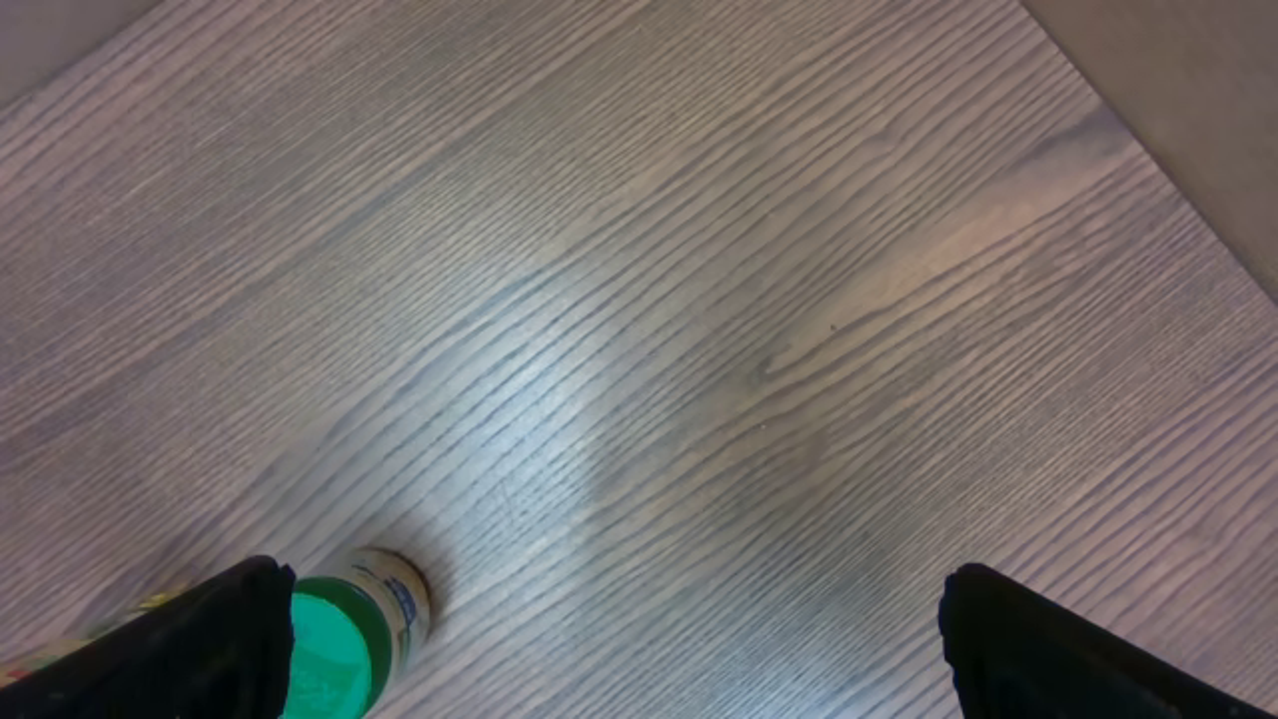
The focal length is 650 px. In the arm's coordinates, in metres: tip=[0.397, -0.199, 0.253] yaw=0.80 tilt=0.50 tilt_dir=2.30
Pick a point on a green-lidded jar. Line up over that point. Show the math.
Green-lidded jar: pixel (362, 606)
Going straight down, the gripper lands at: (616, 455)
Offset right in the picture ≈ -0.108 m
Offset up in the picture ≈ -0.059 m
Picture right, in the arm's axes = (cos(yaw), sin(yaw)) = (cos(0.80), sin(0.80)) = (0.697, 0.717)
Picture up, in the arm's axes = (-sin(yaw), cos(yaw)) = (-0.717, 0.697)
Move = offset right × picture right + offset up × picture up = -0.108 × (0.697, 0.717) + (-0.059) × (-0.717, 0.697) = (-0.033, -0.119) m
Goal = tip + move = (0.397, -0.199) + (-0.033, -0.119) = (0.364, -0.318) m
Distance to move = √((-0.033)² + (-0.119)²) = 0.123 m
Lined up before moving (within 0.02 m)? 0.123 ≥ 0.02, so no
